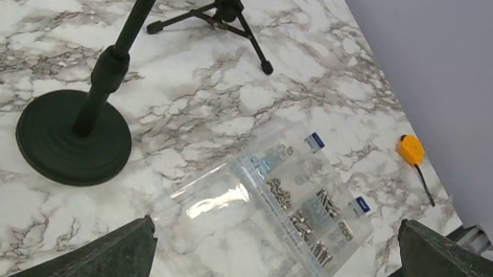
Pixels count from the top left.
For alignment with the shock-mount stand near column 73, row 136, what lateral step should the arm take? 8.7 inches left
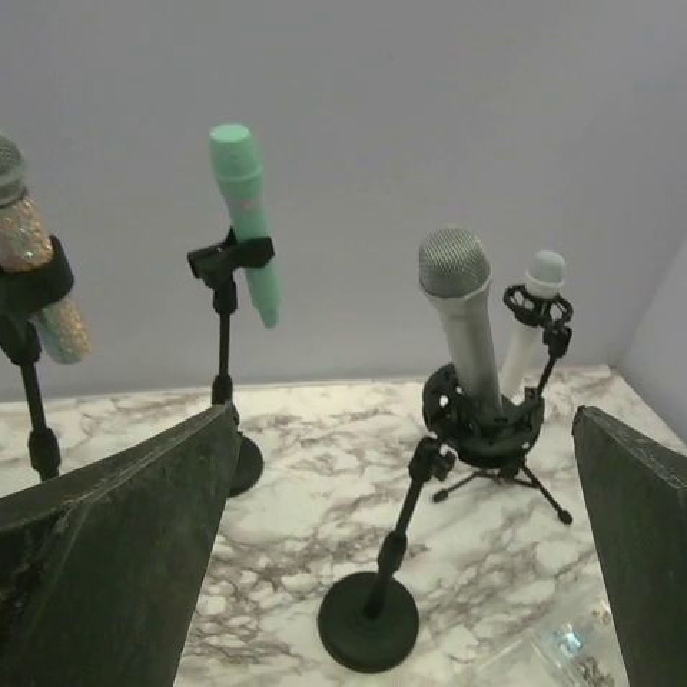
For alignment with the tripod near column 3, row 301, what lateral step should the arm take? 12.4 inches left
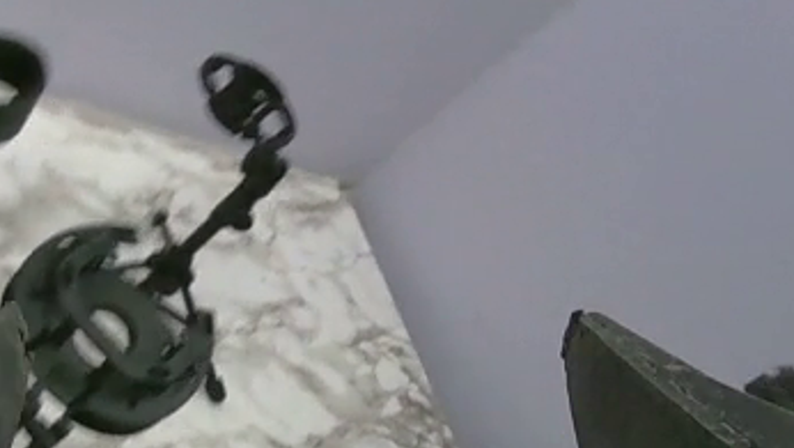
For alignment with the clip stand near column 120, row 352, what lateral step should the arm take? 3.7 inches left
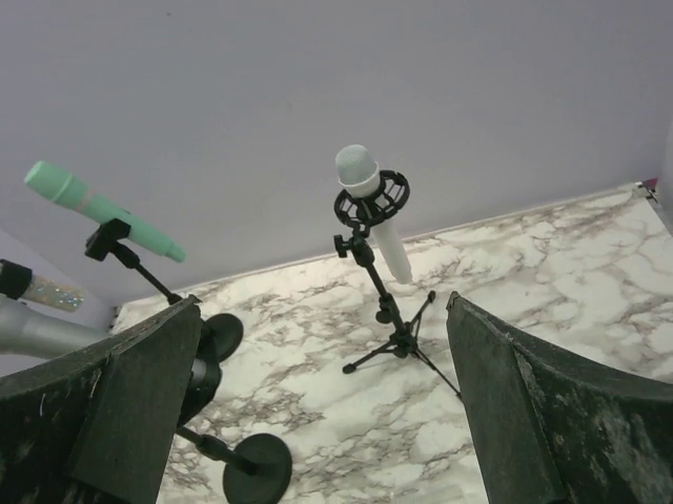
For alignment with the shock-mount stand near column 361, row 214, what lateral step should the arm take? 1.4 inches right
